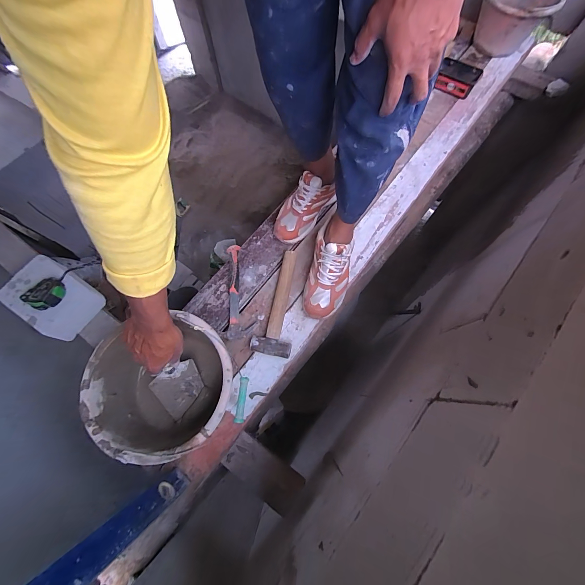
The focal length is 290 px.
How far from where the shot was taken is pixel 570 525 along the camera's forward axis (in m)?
0.19

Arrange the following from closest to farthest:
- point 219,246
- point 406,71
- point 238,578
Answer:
point 406,71, point 238,578, point 219,246

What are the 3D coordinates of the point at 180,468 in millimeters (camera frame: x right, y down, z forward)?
(-259, 408, 669)

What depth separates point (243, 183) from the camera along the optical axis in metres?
2.31

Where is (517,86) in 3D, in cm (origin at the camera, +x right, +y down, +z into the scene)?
(92.3, -84.6, 118.4)

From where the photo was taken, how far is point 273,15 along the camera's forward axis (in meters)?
0.41

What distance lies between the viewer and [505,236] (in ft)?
2.74

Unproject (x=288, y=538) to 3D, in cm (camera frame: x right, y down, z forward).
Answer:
(-0.9, 55.9, 65.7)

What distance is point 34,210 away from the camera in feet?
5.47

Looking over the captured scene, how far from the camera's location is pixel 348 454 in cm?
72.0

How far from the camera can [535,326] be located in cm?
38.6

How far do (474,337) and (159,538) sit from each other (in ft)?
2.83

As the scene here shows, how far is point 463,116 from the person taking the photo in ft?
3.27

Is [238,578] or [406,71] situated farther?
[238,578]

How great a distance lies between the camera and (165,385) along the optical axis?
0.62 meters

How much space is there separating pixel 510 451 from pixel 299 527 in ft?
1.85

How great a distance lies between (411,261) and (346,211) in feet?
4.78

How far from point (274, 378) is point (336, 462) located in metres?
0.28

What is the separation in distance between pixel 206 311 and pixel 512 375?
26.55 inches

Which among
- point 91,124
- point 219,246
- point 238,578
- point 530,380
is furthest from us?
point 219,246

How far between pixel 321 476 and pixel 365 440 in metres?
0.22

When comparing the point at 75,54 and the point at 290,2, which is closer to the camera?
the point at 75,54
